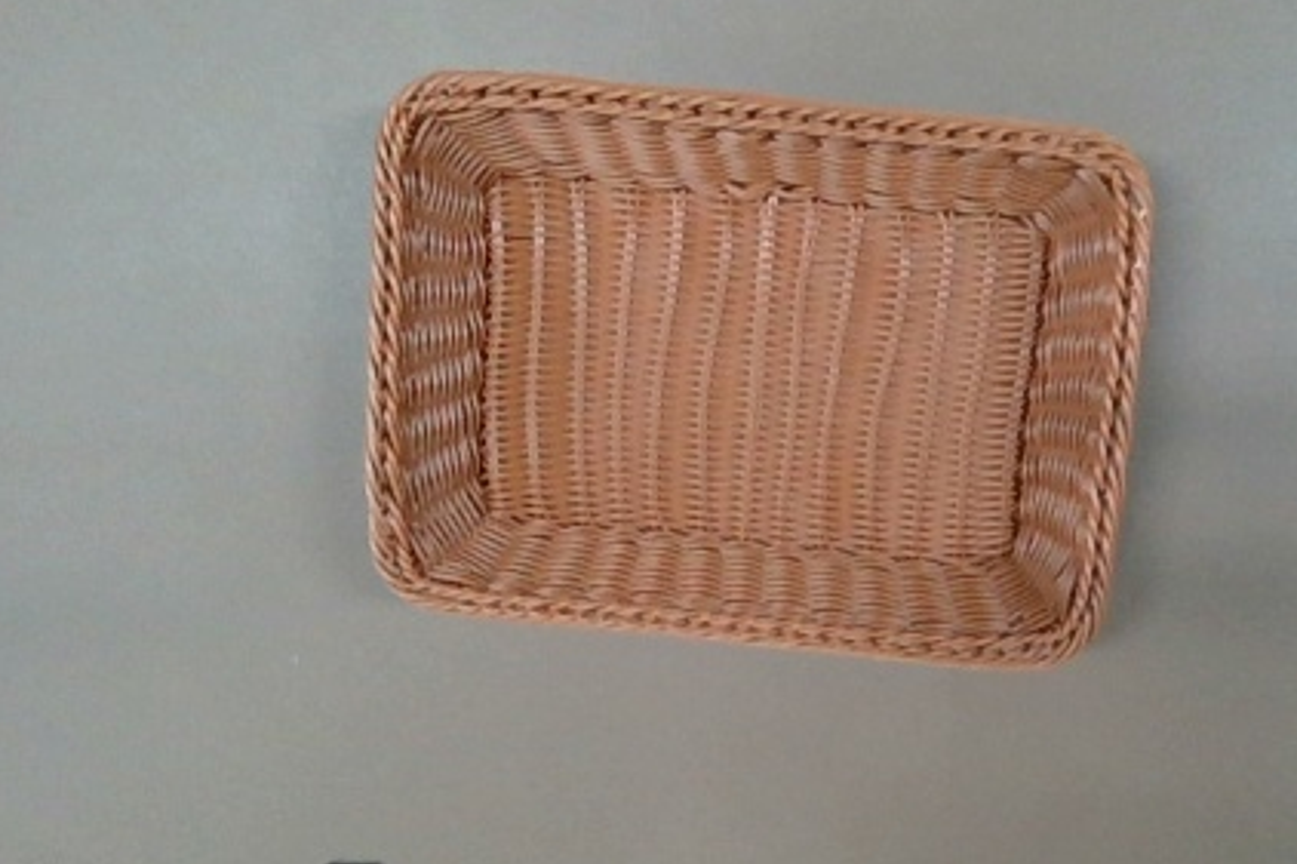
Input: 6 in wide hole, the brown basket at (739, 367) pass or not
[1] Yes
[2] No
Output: 2
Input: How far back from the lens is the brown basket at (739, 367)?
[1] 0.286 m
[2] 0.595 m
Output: 2
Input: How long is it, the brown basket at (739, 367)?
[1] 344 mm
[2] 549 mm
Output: 1
